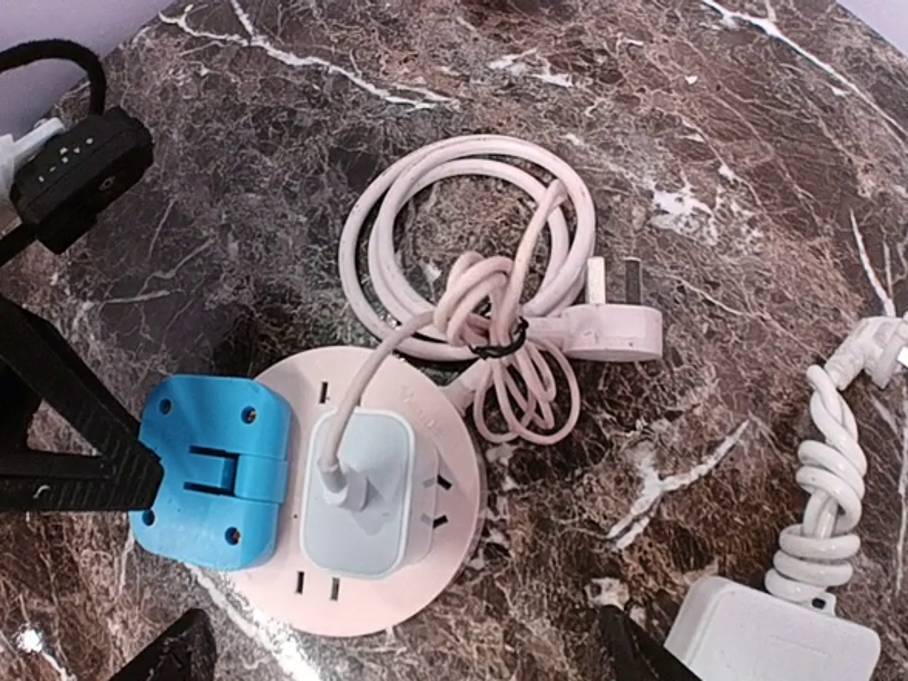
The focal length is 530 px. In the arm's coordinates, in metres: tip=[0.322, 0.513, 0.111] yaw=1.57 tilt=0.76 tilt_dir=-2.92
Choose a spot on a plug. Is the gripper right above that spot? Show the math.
Plug: at (368, 513)
Spot straight below the gripper: (444, 596)
Gap right in the picture ≈ -0.014 m
Gap up in the picture ≈ 0.026 m
Picture right, in the arm's axes = (cos(yaw), sin(yaw)) = (cos(1.57), sin(1.57)) = (0.001, 1.000)
Picture up, in the arm's axes = (-sin(yaw), cos(yaw)) = (-1.000, 0.001)
Move = gap right × picture right + gap up × picture up = -0.014 × (0.001, 1.000) + 0.026 × (-1.000, 0.001) = (-0.026, -0.014) m
New position = tip + move = (0.322, 0.513) + (-0.026, -0.014) = (0.296, 0.499) m
Length of the move = √((-0.026)² + (-0.014)²) = 0.030 m
Lined up (within 0.02 m)? 0.030 ≥ 0.02, so no
